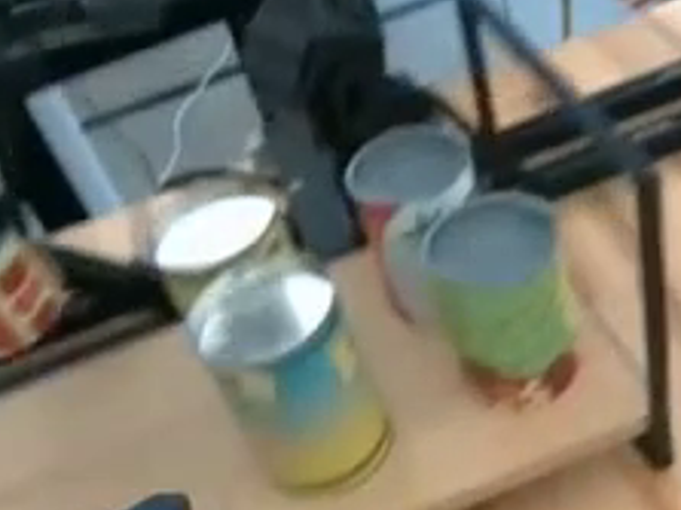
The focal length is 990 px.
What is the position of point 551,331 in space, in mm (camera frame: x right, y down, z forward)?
(98, 36, 452)

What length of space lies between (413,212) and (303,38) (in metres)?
0.13

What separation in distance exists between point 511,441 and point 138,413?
8.28 inches

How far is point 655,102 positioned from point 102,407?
42.3cm

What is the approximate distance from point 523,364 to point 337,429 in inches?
3.61

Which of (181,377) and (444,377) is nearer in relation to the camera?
(444,377)

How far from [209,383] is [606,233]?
26.6 cm

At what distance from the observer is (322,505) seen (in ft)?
1.53

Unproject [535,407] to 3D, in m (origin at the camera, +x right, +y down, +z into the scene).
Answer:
(0.096, 0.075, 0.474)

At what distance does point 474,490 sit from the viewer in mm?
453

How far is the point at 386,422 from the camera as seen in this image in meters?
0.48

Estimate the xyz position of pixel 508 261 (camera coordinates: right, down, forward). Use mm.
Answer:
(76, 3, 441)

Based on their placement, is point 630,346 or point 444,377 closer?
point 444,377

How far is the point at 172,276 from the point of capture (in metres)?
0.48

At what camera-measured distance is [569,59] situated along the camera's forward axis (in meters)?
0.78

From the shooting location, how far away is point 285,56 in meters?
0.57

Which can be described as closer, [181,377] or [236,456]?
[236,456]

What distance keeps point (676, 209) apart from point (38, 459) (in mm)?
412

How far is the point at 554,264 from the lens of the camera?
43.6cm

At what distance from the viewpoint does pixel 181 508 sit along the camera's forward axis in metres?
0.10

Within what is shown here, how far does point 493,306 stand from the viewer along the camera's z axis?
1.434ft
